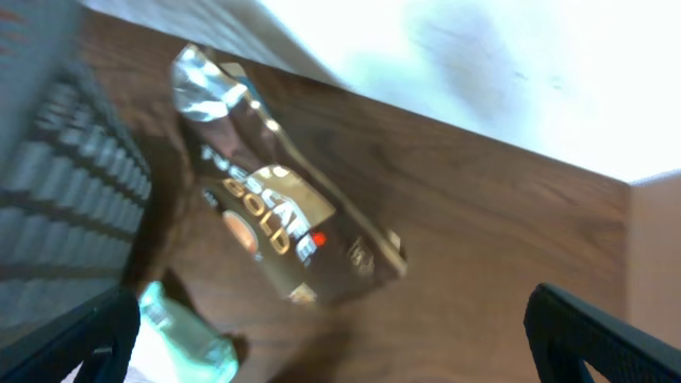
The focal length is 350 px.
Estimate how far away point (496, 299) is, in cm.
43.7
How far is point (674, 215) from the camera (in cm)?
43.5
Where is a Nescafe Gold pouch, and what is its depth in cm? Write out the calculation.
Location: (327, 255)
Opposite edges: (173, 88), (362, 290)
Size in pixels = √((362 − 173)² + (290 − 88)²) = 277 px
True size ≈ 19.9 cm
Depth = focal length × true size / size in pixels = 350 × 19.9 / 277 = 25.1 cm
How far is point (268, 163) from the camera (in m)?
0.246
